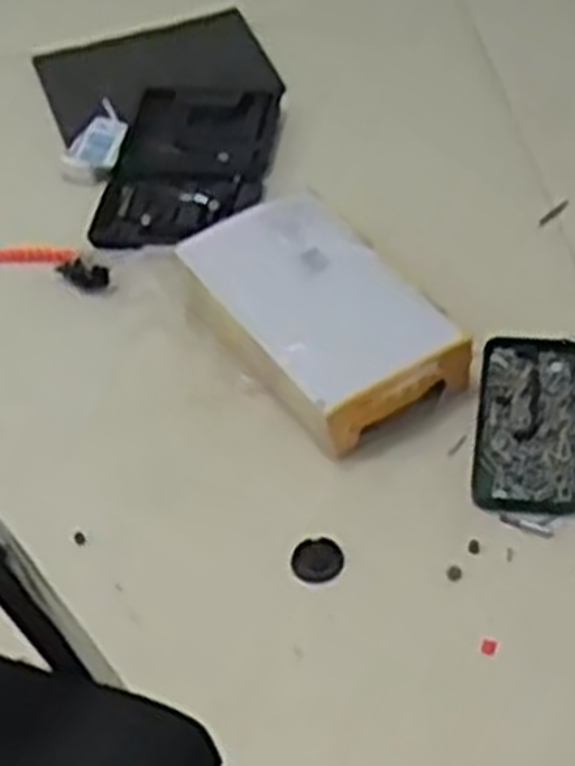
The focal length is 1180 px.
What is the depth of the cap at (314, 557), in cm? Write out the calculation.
Opposite edges: (289, 560), (345, 560)
Physical span ≈ 5.9 cm
Span in pixels = 345 - 289 = 56 px
Distance = focal length · physical span / span in pixels = 1180 · 5.9 / 56 = 124.3 cm
